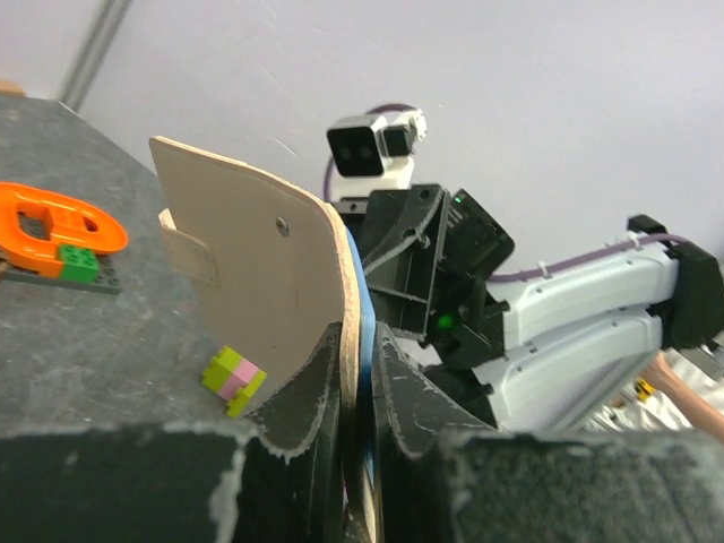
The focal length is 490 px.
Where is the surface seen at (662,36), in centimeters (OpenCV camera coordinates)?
(41.8, -32.7, 67.2)

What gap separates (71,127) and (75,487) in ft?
2.90

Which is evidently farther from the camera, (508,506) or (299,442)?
(299,442)

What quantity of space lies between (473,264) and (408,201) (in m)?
0.12

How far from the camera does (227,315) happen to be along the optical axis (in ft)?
0.72

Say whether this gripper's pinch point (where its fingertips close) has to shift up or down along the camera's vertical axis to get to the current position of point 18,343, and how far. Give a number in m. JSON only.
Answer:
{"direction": "down", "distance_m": 0.039}

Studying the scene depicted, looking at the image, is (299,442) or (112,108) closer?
(299,442)

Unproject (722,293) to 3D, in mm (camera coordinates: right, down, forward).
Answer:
(351, 22, 470)

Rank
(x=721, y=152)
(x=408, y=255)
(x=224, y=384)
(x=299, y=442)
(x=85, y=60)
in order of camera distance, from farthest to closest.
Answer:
1. (x=85, y=60)
2. (x=721, y=152)
3. (x=224, y=384)
4. (x=408, y=255)
5. (x=299, y=442)

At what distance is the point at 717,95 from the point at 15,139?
95.4 centimetres

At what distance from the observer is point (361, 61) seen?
0.75 m

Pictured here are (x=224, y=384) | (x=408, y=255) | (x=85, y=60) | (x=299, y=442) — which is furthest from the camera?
(x=85, y=60)

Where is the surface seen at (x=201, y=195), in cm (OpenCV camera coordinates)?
(-6.2, -2.9, 18.9)

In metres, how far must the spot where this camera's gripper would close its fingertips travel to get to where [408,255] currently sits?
0.16

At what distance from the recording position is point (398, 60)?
0.74 m

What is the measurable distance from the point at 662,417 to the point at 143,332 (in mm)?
1399

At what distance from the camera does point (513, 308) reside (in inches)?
17.33

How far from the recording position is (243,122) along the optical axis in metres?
0.81

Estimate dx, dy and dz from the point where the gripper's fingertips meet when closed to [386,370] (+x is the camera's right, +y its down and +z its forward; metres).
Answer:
(0.006, 0.002, -0.047)

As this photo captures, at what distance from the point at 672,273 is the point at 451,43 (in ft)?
1.51

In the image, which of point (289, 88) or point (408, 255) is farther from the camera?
point (289, 88)

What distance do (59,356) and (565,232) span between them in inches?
26.83

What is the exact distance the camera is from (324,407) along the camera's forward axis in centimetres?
8.4

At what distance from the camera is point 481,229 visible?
1.295 feet

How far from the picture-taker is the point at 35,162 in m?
0.62

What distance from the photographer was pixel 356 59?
75.3 cm

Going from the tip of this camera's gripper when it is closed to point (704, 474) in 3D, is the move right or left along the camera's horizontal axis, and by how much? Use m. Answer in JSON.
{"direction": "right", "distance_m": 0.024}
